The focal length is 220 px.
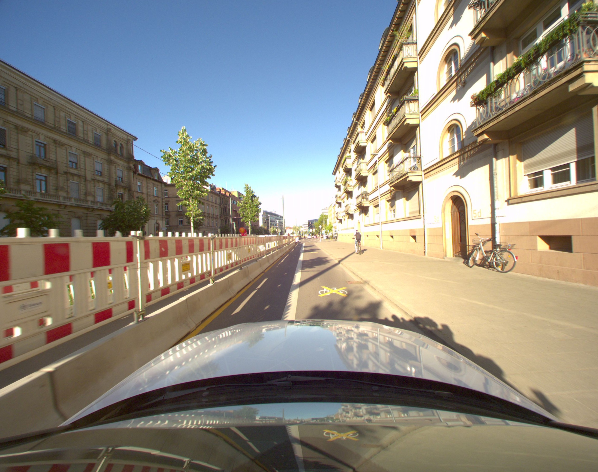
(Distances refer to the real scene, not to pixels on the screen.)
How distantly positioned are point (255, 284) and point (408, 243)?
36.7 ft

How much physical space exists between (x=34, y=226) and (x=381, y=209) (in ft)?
104

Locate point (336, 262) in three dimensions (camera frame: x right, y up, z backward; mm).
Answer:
(1859, -1557, -12599)

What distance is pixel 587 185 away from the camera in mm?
5144

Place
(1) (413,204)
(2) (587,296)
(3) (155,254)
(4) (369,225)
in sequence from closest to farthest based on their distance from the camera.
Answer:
(3) (155,254) → (2) (587,296) → (1) (413,204) → (4) (369,225)

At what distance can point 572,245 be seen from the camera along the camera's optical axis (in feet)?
18.1

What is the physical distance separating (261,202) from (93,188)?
90.8 ft

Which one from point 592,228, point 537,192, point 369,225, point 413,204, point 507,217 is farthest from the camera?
point 369,225

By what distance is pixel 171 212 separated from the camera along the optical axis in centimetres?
5803

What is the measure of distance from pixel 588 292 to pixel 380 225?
14.8 m

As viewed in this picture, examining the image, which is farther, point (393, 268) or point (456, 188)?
point (456, 188)

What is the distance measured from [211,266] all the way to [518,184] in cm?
922

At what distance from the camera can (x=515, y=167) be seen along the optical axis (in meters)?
6.97

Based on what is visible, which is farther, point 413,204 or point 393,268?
point 413,204

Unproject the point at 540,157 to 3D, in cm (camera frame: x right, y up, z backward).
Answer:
(678, 216, -639)

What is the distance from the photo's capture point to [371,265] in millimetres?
10360

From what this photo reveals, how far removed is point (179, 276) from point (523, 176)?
974cm

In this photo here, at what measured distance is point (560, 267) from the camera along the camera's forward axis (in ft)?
19.0

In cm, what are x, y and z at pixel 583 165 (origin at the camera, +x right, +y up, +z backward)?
(719, 175, -574)

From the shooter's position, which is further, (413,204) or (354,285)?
(413,204)

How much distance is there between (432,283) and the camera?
20.5 ft

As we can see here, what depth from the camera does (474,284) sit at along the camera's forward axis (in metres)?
5.79

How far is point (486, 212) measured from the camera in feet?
26.7
